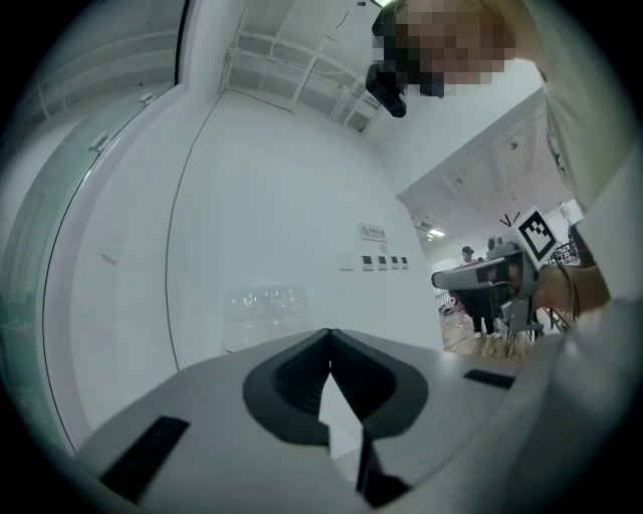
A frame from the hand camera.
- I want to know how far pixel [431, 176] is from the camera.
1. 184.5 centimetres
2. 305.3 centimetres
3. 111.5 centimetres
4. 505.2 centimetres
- 3
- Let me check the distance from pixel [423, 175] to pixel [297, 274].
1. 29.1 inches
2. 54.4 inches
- 2
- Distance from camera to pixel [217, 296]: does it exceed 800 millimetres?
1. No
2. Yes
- 1
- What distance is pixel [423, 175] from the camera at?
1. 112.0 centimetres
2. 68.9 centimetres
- 1
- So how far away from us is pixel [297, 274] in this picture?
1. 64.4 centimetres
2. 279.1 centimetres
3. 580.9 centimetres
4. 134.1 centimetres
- 1
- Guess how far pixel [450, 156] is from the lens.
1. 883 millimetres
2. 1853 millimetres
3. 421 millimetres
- 1
